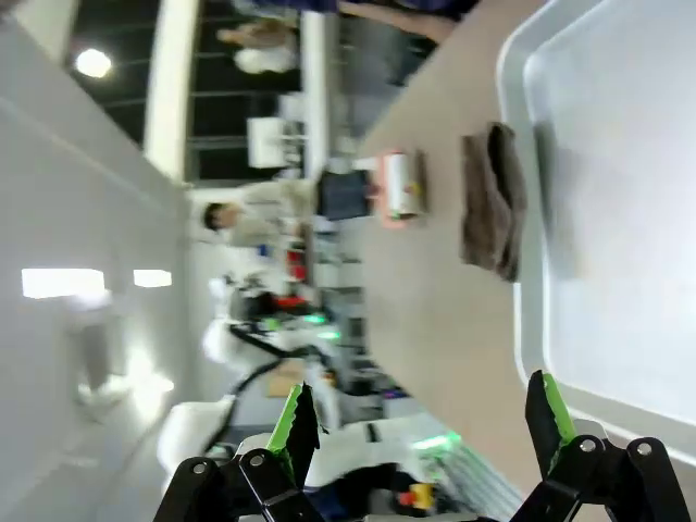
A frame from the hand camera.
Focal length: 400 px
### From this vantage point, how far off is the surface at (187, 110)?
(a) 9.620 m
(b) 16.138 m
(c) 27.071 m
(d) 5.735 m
(d)

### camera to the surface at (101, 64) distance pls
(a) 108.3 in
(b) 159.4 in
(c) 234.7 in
(b)

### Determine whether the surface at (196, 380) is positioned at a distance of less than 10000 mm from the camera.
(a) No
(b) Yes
(b)

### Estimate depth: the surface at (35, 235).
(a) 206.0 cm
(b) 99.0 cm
(a)

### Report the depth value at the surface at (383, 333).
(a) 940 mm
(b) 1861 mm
(a)

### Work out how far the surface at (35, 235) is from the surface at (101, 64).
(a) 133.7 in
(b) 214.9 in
(a)

